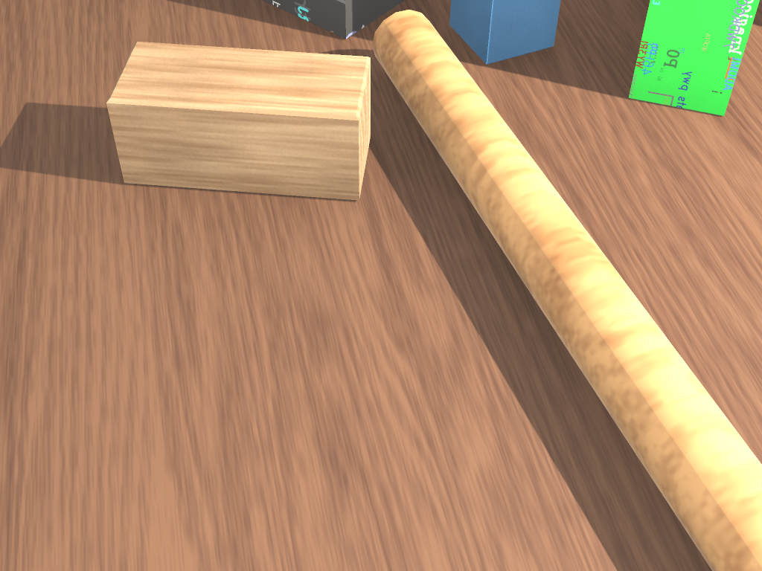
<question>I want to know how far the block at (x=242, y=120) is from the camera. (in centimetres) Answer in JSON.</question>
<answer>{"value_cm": 33.5}</answer>
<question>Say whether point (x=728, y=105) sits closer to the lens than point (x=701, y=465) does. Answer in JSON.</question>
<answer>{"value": false}</answer>
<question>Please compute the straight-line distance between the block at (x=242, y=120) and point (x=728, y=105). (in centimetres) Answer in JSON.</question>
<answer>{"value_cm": 19.0}</answer>
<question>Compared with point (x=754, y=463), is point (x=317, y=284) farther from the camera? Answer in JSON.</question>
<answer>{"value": true}</answer>
